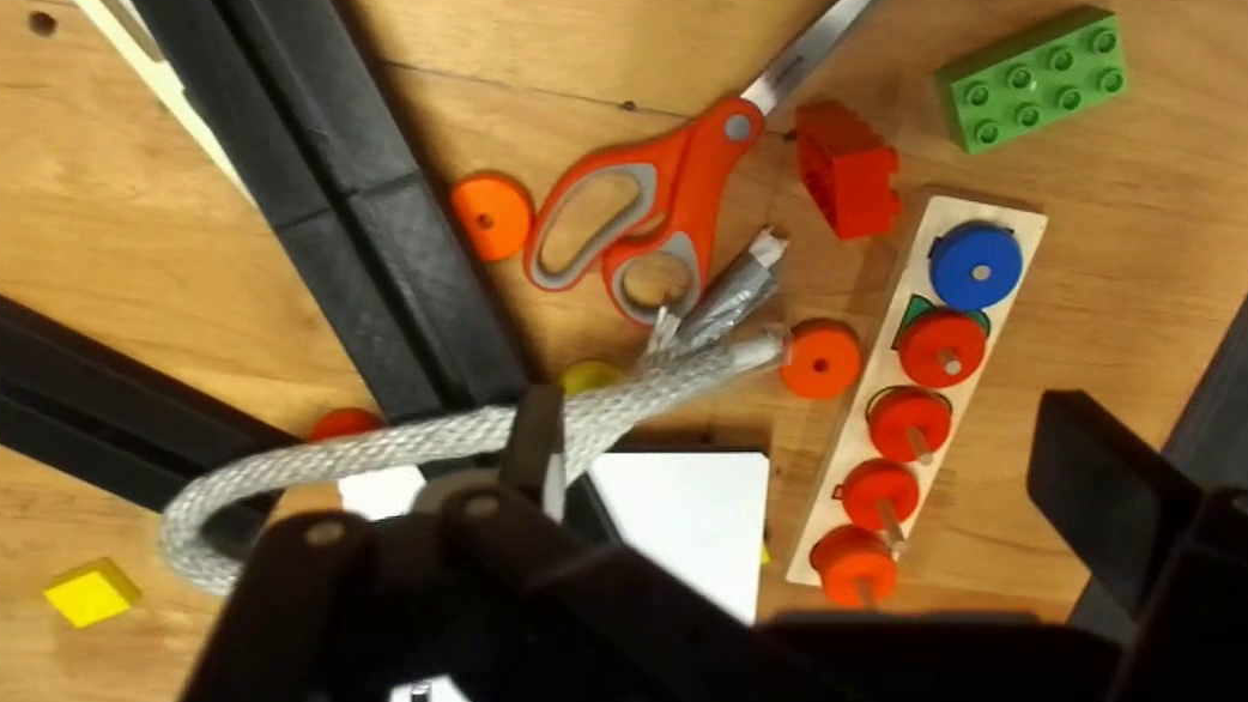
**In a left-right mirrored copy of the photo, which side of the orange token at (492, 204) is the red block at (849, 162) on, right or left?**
left

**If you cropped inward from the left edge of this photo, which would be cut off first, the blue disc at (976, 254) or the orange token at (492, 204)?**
the orange token

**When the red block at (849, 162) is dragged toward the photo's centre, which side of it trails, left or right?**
right

